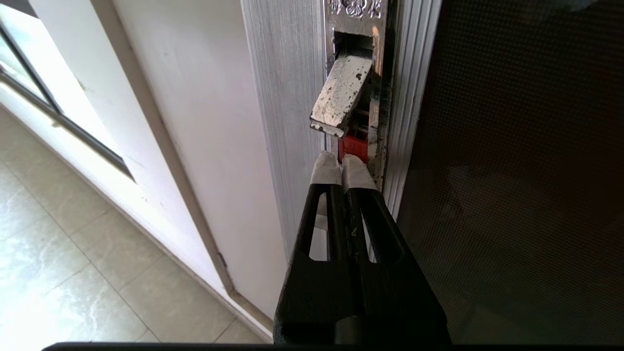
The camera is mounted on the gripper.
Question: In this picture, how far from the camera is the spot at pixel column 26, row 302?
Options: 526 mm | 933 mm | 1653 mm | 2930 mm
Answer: 1653 mm

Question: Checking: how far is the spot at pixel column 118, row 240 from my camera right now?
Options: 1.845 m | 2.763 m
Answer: 1.845 m

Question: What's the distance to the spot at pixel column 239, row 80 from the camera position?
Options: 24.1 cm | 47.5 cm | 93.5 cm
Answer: 47.5 cm

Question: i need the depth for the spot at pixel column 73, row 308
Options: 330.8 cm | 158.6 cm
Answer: 158.6 cm

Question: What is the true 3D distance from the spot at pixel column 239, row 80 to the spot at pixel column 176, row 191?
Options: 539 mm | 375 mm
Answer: 539 mm

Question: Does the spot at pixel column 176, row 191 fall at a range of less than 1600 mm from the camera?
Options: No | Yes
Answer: Yes

